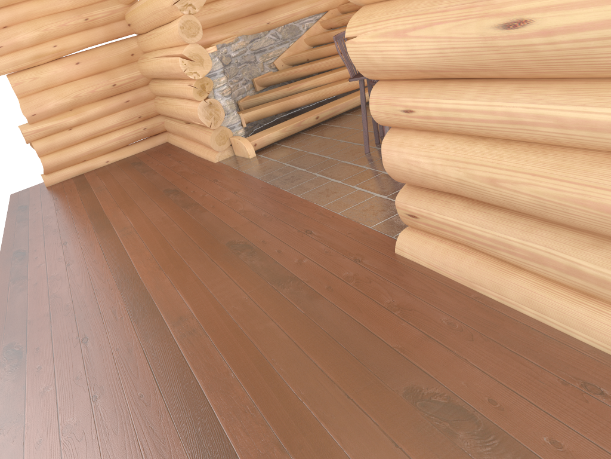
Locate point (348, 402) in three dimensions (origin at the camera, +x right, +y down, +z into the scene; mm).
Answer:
(209, 836, 2562)

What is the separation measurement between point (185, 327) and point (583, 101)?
2742 mm

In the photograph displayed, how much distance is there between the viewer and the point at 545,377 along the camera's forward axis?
236cm

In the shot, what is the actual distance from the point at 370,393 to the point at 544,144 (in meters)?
1.43

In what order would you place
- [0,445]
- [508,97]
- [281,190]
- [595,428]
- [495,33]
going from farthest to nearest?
[281,190] > [0,445] > [508,97] > [495,33] > [595,428]

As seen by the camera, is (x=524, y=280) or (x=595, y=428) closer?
(x=595, y=428)

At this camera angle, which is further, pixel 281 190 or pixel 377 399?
pixel 281 190

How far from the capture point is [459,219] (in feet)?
10.2

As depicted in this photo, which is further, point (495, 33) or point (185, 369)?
point (185, 369)

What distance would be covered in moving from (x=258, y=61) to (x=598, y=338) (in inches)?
299

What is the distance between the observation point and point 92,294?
4.60 meters

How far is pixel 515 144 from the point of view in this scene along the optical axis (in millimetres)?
2576

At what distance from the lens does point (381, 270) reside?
360cm

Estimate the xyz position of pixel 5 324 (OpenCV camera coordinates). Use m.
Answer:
(-2.58, 0.82, 4.55)

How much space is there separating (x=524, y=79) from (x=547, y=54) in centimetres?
32

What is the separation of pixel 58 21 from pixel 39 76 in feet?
3.18

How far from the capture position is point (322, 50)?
8.76 m

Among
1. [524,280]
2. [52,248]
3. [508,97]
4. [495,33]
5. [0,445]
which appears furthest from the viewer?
[52,248]

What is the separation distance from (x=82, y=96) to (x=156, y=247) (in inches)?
214

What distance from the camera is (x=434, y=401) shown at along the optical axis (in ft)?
7.91

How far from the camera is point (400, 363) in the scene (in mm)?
2712

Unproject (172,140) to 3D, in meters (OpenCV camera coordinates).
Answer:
(-2.49, -1.66, 9.87)

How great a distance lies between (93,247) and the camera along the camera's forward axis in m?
5.75
